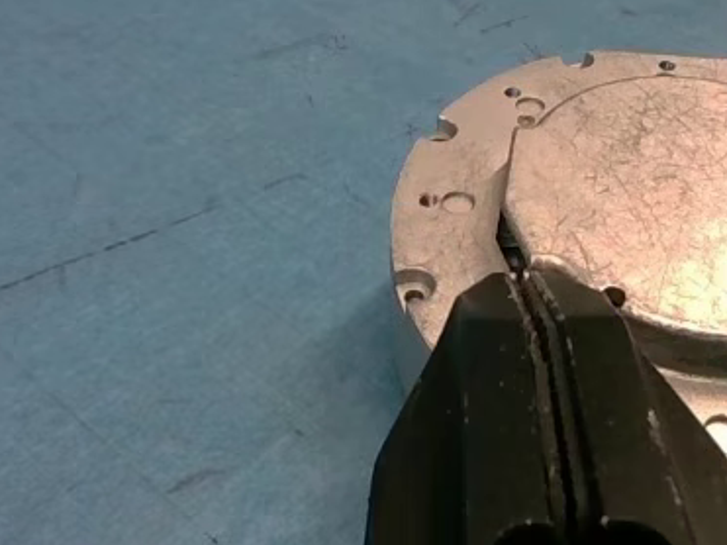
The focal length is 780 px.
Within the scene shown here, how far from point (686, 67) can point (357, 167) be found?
0.257 feet

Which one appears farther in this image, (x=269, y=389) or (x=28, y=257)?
(x=28, y=257)

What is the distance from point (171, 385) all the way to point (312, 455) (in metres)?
0.028

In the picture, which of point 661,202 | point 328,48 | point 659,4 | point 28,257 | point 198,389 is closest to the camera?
point 661,202

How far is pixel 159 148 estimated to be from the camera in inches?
7.35

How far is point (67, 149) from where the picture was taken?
7.27 inches

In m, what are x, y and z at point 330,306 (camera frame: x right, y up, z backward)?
(-0.006, -0.007, -0.153)

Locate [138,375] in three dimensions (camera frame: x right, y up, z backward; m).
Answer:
(-0.038, -0.018, -0.139)

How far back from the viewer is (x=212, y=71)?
214 mm

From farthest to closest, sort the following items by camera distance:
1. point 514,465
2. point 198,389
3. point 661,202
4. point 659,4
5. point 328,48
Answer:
point 659,4
point 328,48
point 198,389
point 661,202
point 514,465

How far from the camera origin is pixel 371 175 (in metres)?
0.184

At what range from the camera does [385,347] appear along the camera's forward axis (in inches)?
5.75

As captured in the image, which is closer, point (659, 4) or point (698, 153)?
point (698, 153)

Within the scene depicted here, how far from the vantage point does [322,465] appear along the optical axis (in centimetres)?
12.8

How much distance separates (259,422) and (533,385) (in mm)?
71

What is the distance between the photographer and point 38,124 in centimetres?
19.1

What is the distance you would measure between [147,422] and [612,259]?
79mm

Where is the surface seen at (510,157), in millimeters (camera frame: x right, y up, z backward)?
(24, 19, -125)

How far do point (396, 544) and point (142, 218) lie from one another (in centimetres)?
12.3

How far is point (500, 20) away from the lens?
0.821ft

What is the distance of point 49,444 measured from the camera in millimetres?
129

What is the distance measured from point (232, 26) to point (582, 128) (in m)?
0.140
